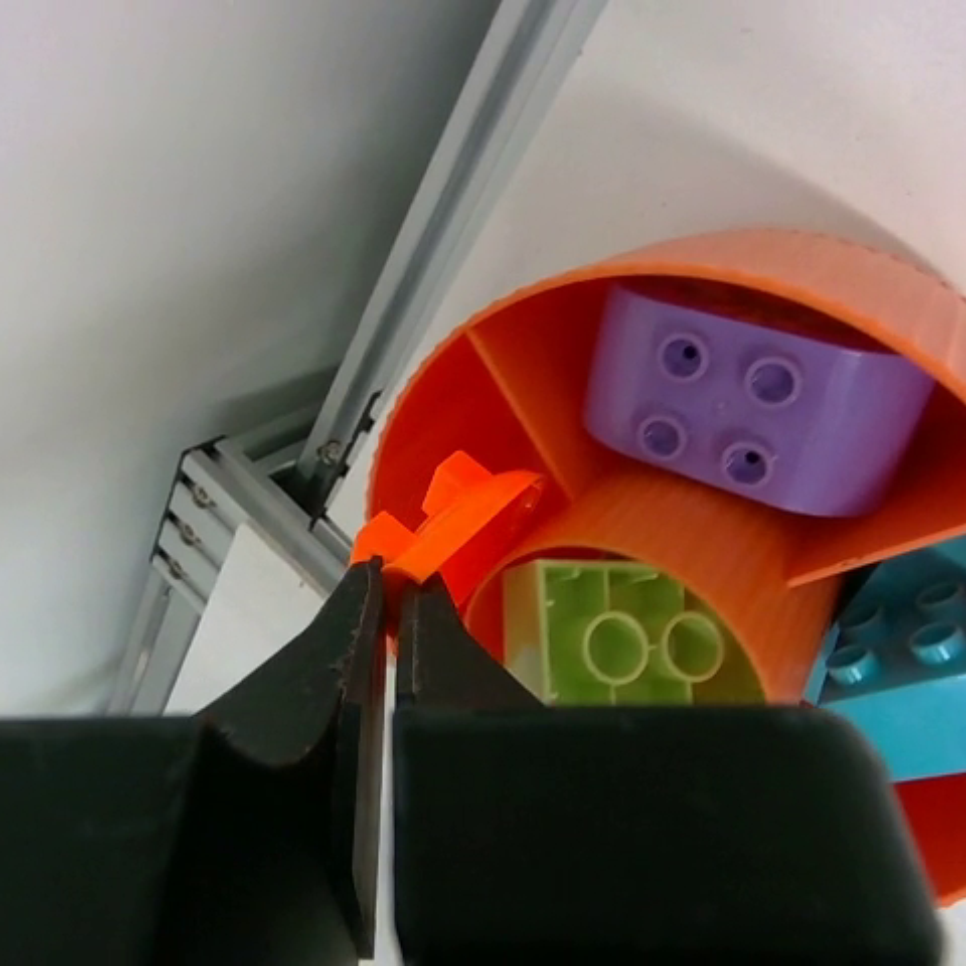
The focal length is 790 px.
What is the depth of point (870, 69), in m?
0.18
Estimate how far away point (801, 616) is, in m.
0.14
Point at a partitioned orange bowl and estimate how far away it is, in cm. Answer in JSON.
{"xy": [956, 467], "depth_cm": 14.2}
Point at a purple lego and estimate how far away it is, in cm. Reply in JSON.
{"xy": [791, 421], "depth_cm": 13.7}
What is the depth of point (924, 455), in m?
0.15
